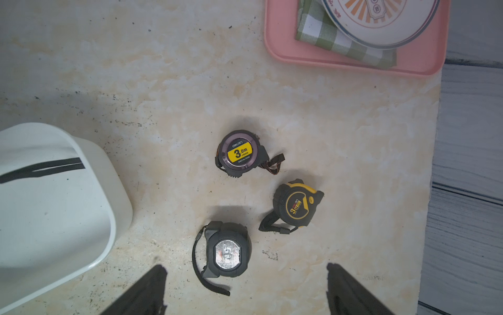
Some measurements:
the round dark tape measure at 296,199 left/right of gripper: right
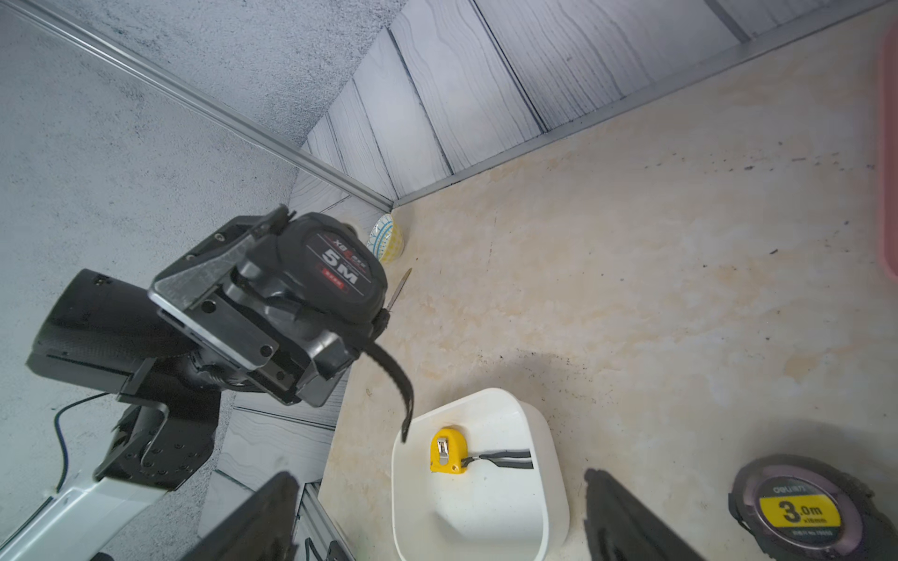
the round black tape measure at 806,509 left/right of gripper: right
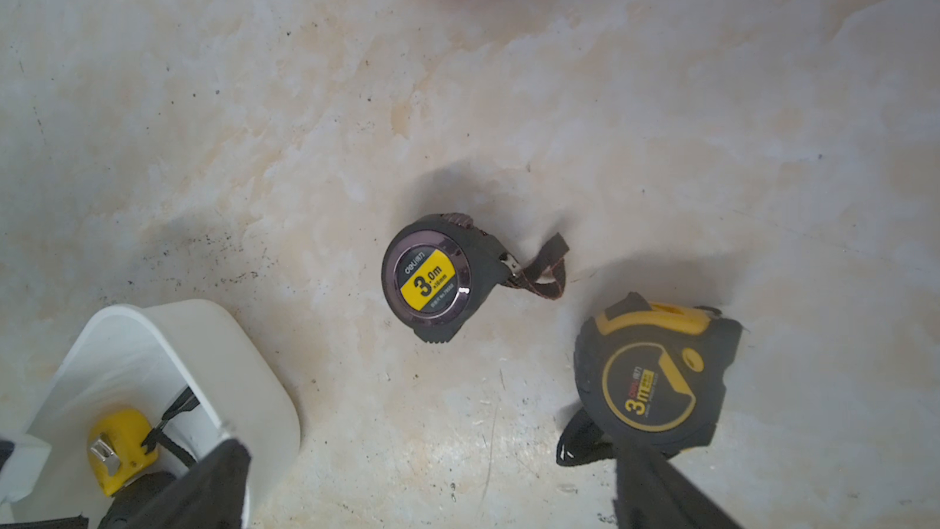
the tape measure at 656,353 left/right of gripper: right
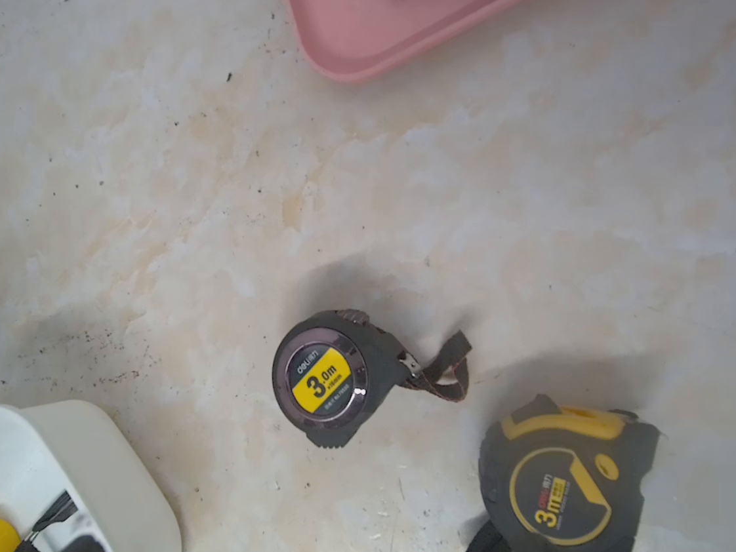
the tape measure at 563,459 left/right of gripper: right
